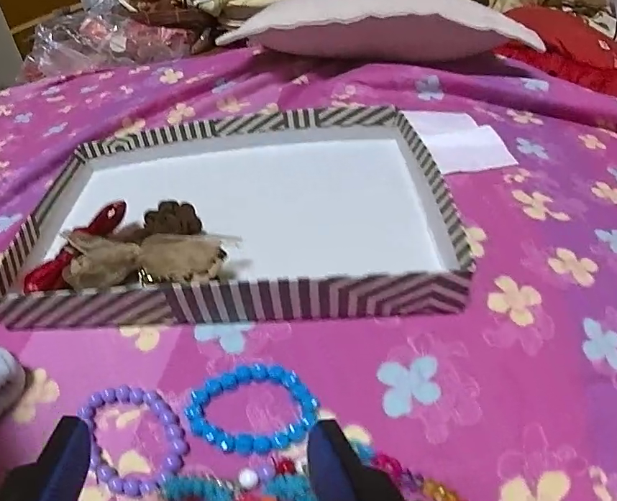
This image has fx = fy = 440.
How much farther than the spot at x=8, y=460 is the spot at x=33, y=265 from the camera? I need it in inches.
5 inches
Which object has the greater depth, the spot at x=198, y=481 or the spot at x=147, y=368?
the spot at x=147, y=368
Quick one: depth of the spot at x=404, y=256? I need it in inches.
12 inches
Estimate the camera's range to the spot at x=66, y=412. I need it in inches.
9 inches
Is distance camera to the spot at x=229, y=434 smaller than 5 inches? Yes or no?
no
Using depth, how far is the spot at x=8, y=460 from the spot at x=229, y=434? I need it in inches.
5 inches
